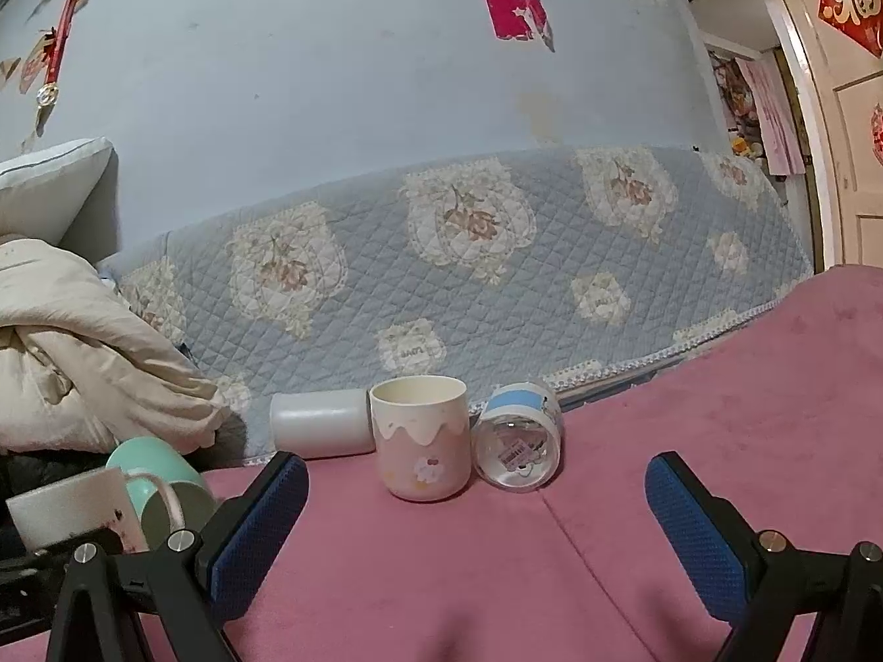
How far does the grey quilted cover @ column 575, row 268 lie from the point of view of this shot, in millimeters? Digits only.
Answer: 587
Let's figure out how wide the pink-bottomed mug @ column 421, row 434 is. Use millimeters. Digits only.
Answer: 75
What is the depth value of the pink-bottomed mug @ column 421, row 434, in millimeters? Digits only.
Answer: 297
